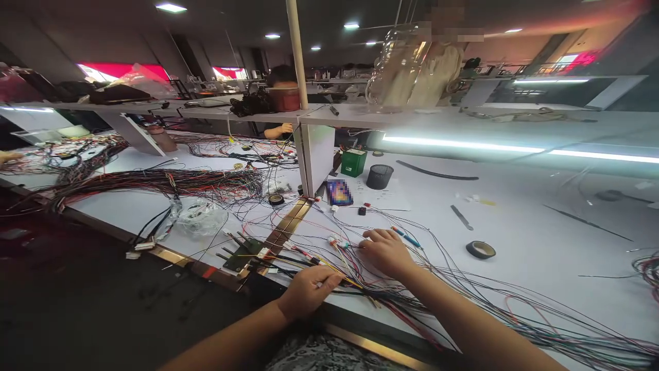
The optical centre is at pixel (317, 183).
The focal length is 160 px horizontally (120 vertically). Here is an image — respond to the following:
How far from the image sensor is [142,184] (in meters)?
0.705

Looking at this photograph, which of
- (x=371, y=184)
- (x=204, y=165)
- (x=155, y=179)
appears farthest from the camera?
(x=204, y=165)

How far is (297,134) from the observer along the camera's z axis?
1.325ft

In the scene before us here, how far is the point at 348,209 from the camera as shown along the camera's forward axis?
1.782 ft

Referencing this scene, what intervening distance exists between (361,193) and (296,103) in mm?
440

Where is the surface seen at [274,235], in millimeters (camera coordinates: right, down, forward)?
(-126, 199, 473)

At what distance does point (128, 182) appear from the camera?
2.312 ft

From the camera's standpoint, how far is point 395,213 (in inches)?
20.69

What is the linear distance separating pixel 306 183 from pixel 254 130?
2.743m

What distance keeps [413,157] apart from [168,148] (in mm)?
1455

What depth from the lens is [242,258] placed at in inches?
16.01

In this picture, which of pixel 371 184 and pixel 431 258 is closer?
pixel 431 258

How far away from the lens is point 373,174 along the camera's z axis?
608 mm

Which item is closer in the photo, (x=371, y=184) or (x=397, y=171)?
(x=371, y=184)

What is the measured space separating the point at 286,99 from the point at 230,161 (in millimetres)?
612

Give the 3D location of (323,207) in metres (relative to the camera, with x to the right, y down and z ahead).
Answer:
(0.019, 0.105, 0.549)

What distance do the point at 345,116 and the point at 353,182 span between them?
1.207ft

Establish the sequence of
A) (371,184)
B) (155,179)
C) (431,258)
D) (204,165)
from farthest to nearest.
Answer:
(204,165) > (155,179) > (371,184) > (431,258)

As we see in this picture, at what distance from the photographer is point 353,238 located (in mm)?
452

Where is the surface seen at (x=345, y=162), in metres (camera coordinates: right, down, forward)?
(0.118, -0.120, 0.693)

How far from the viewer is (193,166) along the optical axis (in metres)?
0.854

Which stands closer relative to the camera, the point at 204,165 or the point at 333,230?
the point at 333,230

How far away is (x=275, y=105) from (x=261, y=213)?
42.8 centimetres
